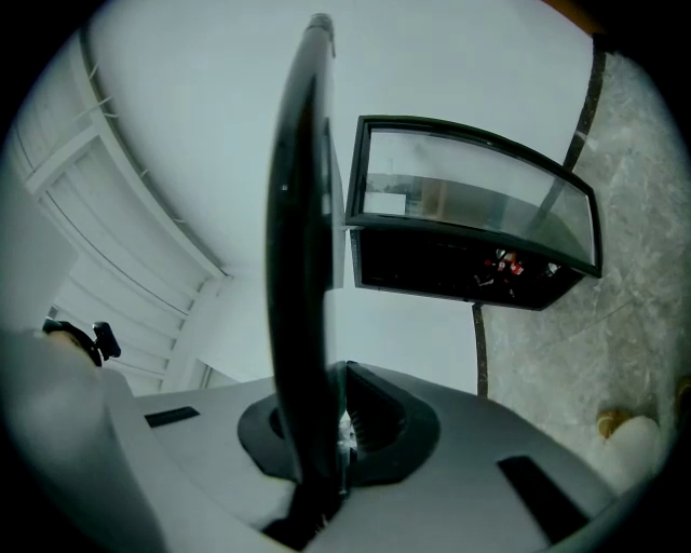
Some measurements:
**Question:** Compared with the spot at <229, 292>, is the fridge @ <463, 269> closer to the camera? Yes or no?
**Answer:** yes

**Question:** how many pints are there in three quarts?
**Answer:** there are six pints in three quarts.

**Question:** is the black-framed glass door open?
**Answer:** yes, it's open

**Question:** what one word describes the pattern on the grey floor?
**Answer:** marbled

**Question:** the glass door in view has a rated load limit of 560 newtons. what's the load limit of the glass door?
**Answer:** 560 newtons

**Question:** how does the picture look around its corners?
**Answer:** the corners are dark because of the round fisheye view.

